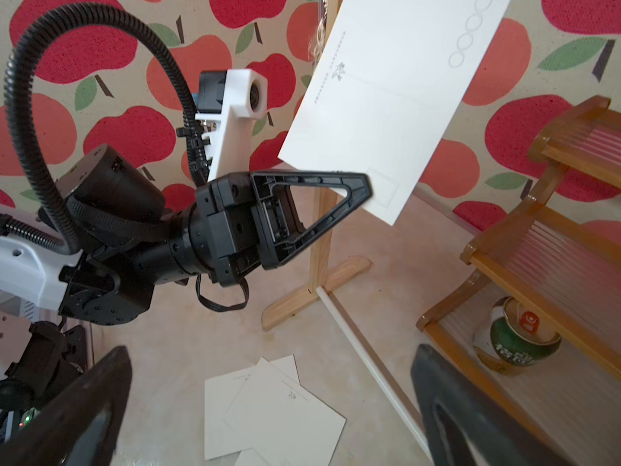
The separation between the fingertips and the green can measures 38cm.
